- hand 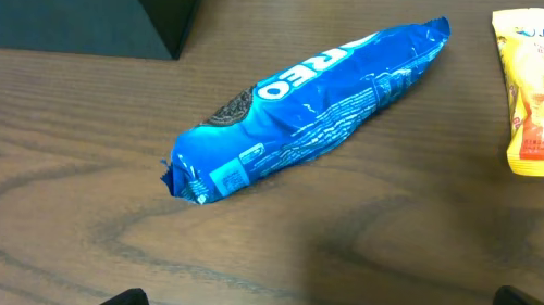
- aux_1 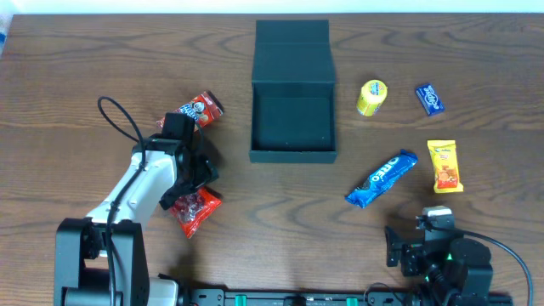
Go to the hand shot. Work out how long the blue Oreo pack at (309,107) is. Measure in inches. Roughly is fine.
7 inches.
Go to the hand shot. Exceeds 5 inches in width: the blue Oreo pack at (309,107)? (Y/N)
N.
